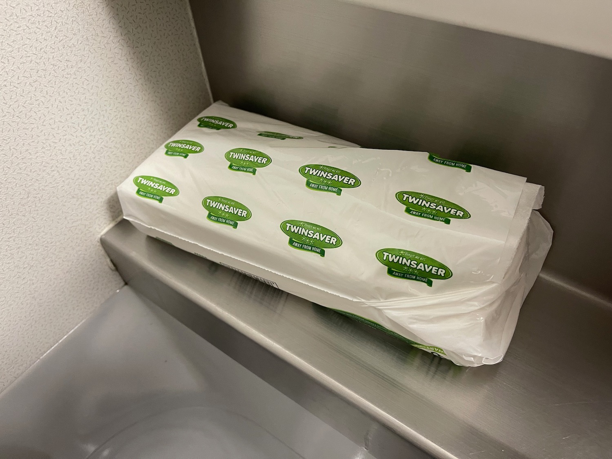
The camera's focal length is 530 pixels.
[request] What's the camera depth reading for the plastic-wrapped paper towel package at (350, 227)?
[reply] Close to 300 millimetres.
[request] Is pixel (380, 218) nearer to the camera than pixel (64, 345), or the other way round?
[reply] Pixel (380, 218) is closer to the camera.
[request] depth from camera for pixel (532, 102)
[reply] Roughly 294 millimetres from the viewpoint.
[request] what is distance of pixel (469, 51) to the camera
[reply] Approximately 291 millimetres.
[request] Checking: how far is the plastic-wrapped paper towel package at (350, 227) from pixel (469, 51)?
[reply] They're about 118 millimetres apart.
[request] I want to know how far pixel (64, 345) is from pixel (380, 218).
[reply] I get 274 millimetres.
